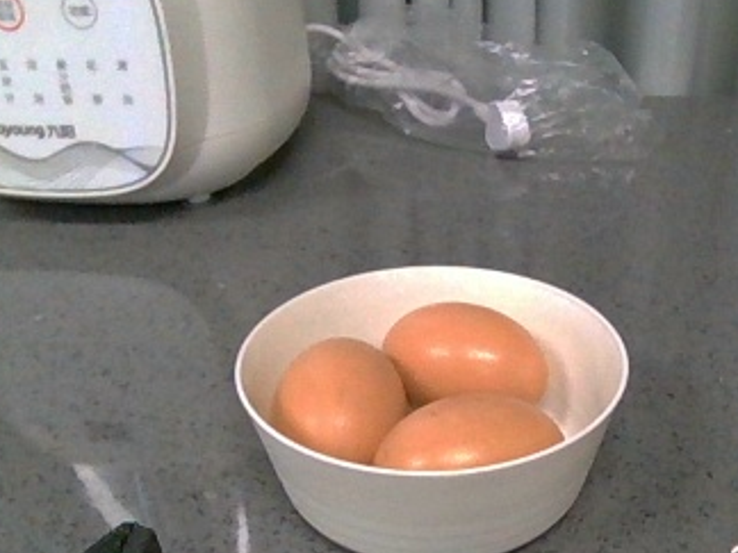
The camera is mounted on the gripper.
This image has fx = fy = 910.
Estimate the distance from the camera to the round white bowl seen at (433, 506). (in mm)
Answer:
234 mm
Tell me the distance from the viewpoint to the spot at (354, 390). (in mm)
Answer:
275 mm
What's the distance from my viewpoint to the spot at (279, 353)? (in mm)
Answer:
298 mm
Tell me how far it is between the spot at (595, 26) and the round white bowl seen at (433, 506). (in mm)
Answer:
556 mm
Using depth, how far is the spot at (607, 492) from the spot at (354, 390)? (in mm)
Answer:
89 mm
which is nearer, the spot at (607, 492) or the spot at (595, 26)
Answer:
the spot at (607, 492)
